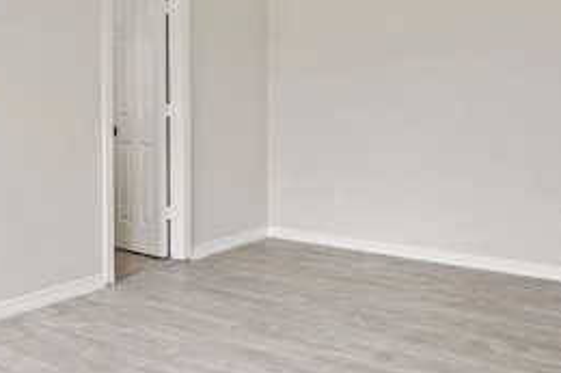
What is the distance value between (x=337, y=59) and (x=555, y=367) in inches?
111

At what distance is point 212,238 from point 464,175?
1.95 m

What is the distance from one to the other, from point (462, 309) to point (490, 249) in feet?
2.99

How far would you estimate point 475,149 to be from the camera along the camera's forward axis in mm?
4487

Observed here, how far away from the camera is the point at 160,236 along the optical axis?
4.89m

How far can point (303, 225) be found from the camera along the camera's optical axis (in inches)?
212

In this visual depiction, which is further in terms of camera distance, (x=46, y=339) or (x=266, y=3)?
(x=266, y=3)

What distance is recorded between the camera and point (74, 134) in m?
3.90

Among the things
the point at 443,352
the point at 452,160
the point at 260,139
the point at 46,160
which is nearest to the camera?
the point at 443,352

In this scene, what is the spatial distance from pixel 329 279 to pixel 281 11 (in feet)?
7.46

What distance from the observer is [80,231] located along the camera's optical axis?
4.03m

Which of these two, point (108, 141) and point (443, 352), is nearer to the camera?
point (443, 352)

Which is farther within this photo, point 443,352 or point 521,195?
point 521,195

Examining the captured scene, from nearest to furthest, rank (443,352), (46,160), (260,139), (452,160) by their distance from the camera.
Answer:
(443,352) → (46,160) → (452,160) → (260,139)

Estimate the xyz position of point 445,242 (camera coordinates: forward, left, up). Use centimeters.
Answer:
(471, -119, -38)

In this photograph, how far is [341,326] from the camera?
3.53 meters

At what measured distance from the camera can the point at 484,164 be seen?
4.47 m

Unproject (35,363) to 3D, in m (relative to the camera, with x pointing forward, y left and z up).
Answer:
(3.09, 1.13, -0.79)

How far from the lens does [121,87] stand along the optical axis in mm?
4934

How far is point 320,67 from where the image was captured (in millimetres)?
5122

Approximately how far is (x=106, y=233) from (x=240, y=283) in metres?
0.92

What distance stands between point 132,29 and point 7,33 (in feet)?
4.70

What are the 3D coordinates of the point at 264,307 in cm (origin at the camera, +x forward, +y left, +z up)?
(384, 9, -68)
